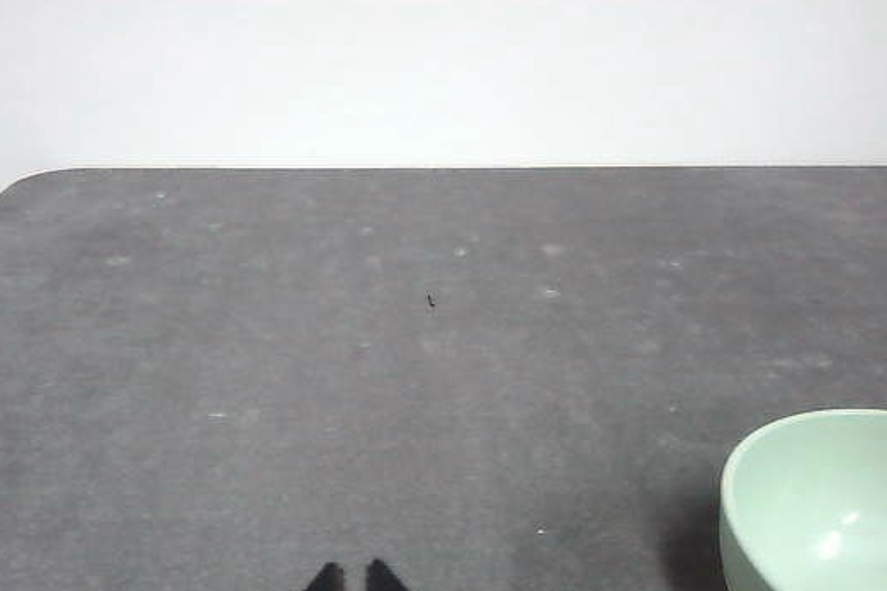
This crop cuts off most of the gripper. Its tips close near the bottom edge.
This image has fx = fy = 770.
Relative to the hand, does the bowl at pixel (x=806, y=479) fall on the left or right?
Right.
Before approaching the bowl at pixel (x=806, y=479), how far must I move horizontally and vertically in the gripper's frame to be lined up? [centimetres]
15.9 cm right, then 5.2 cm down.
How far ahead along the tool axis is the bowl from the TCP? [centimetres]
About 14.3 cm.
